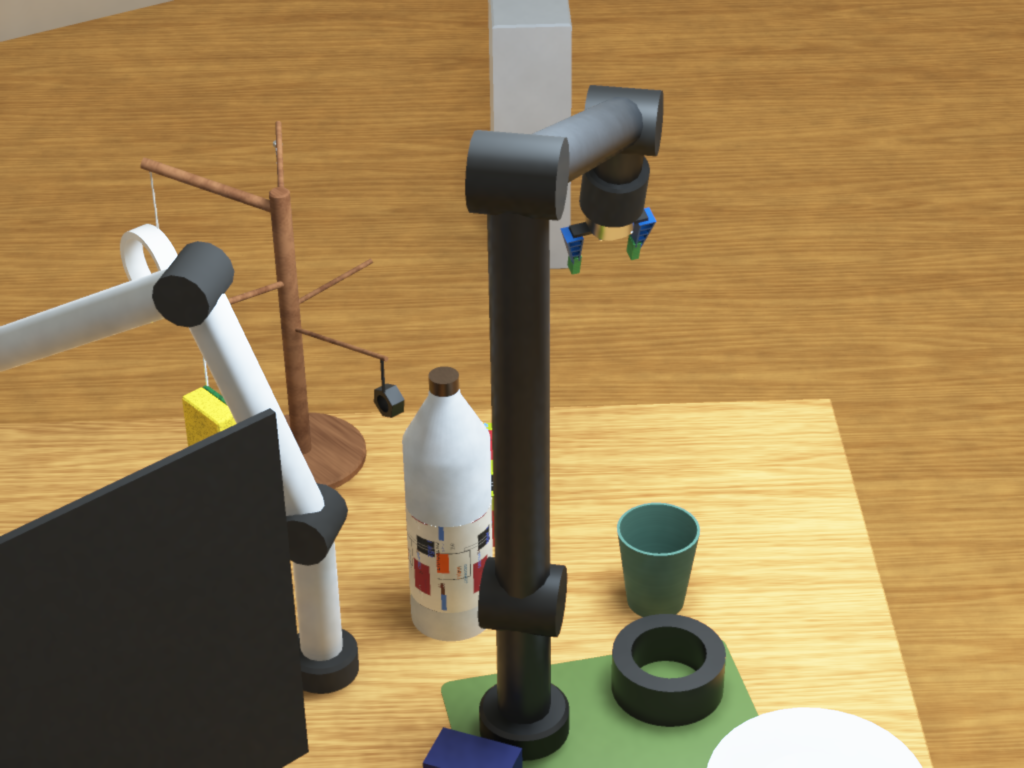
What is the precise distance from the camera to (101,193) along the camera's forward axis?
13.975ft

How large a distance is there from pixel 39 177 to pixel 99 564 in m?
2.89

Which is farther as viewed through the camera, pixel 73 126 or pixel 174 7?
pixel 174 7

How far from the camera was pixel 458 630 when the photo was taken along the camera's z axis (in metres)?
2.13

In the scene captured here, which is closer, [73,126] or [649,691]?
[649,691]

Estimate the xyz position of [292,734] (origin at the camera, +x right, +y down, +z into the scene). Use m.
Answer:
(-0.196, 0.313, 1.821)

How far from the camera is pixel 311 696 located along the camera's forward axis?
207.5 cm

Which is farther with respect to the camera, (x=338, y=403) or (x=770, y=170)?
(x=770, y=170)

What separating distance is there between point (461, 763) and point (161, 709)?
368 millimetres

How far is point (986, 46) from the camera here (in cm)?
477.4

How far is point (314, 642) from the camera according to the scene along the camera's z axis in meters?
2.05

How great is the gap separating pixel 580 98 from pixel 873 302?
39.50 inches

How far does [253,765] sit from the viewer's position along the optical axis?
180.4 cm

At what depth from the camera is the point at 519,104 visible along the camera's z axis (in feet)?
12.41

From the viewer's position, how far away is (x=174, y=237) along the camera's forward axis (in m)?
4.11

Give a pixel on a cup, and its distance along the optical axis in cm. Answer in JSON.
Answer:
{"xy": [657, 556], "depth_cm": 209.6}

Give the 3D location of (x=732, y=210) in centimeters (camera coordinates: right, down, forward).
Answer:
(45.2, -35.5, 417.4)

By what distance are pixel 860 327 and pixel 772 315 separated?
0.17 m
